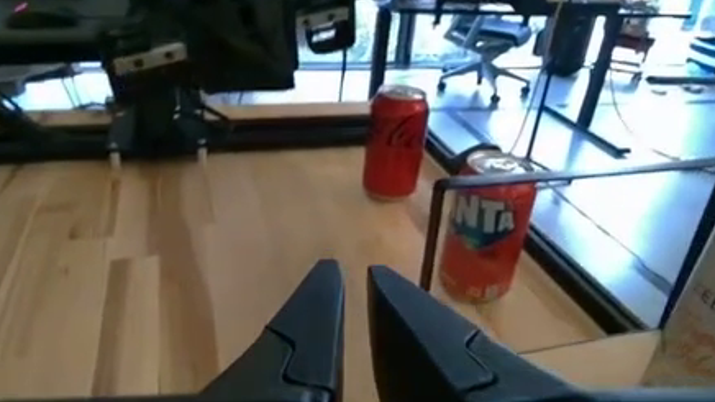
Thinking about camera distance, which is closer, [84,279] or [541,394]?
[541,394]

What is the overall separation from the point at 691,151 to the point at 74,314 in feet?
11.687

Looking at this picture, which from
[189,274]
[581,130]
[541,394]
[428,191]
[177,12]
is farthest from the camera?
[581,130]

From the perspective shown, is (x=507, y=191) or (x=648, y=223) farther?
(x=648, y=223)

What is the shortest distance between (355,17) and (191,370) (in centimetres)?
28.8

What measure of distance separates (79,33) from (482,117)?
2.922 meters

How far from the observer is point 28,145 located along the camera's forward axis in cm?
62.8

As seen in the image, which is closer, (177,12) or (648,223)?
(177,12)

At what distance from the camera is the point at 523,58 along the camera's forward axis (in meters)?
3.861

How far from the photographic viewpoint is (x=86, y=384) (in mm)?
358

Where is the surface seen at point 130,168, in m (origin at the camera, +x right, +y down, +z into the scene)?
(-0.283, -0.041, 0.639)

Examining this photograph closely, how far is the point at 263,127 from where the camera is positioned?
0.751 meters

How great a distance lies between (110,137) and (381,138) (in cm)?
34.1

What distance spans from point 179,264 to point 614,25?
3.406 m

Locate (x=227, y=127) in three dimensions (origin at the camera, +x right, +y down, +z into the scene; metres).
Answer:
(-0.184, -0.103, 0.733)

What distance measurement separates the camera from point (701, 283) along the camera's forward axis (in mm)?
273

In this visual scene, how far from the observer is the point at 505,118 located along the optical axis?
11.586 ft

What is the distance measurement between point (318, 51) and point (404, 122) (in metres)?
0.196

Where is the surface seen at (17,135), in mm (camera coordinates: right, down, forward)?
(-421, -81, 622)

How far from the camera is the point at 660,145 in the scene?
10.719 feet

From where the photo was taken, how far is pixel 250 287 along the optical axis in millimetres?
468

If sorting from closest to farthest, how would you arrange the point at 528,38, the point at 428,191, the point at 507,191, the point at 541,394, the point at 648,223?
the point at 541,394 → the point at 507,191 → the point at 428,191 → the point at 648,223 → the point at 528,38

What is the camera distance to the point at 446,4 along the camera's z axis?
2.371 m
